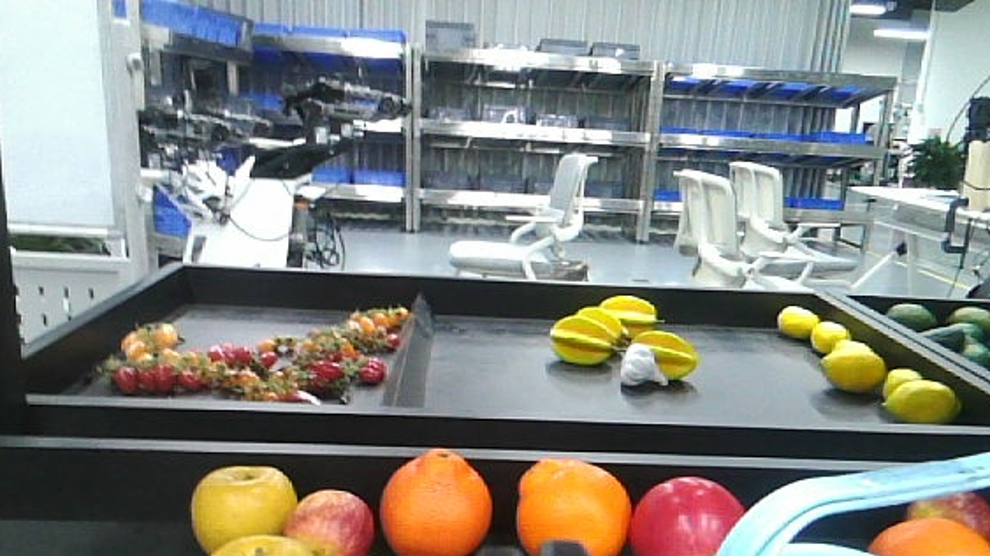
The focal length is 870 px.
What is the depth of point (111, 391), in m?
1.054
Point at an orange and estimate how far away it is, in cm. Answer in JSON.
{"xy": [572, 500], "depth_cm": 68.0}
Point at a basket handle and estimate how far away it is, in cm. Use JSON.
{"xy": [774, 519], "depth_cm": 27.6}
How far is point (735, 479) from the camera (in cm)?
78.1
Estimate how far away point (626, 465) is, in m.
0.770
